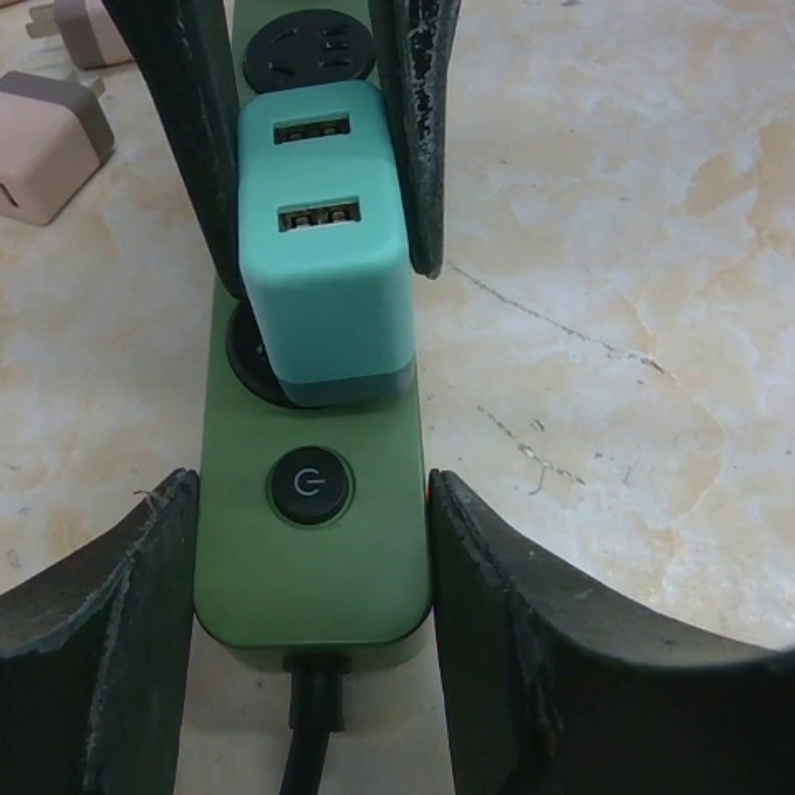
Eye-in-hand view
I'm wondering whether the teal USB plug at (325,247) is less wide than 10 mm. nope
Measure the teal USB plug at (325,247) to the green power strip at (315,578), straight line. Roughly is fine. 60 mm
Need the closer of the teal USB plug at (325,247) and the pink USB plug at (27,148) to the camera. the teal USB plug
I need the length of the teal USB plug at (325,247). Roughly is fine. 56 mm
